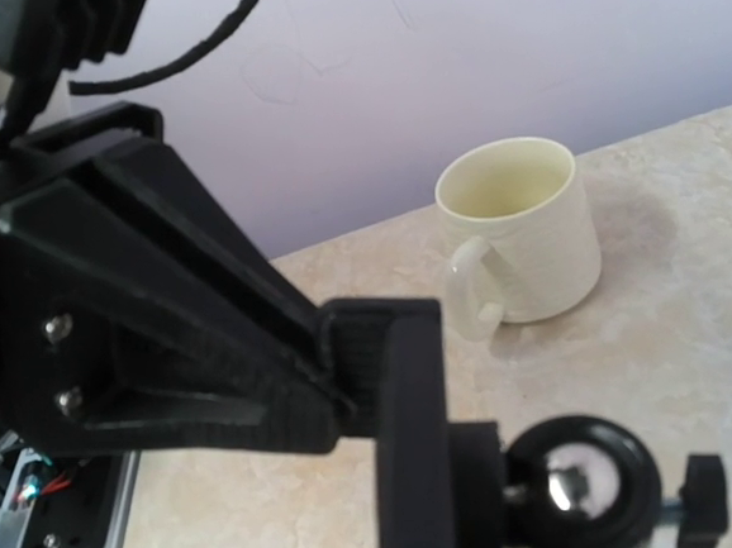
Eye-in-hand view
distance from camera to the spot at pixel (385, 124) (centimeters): 56.0
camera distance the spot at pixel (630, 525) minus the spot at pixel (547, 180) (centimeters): -33.5
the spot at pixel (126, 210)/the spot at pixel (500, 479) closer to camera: spot at pixel (500, 479)
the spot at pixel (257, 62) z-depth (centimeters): 52.1
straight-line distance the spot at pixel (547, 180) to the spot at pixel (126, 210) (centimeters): 33.4
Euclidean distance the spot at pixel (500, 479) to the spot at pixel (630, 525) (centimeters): 2.1
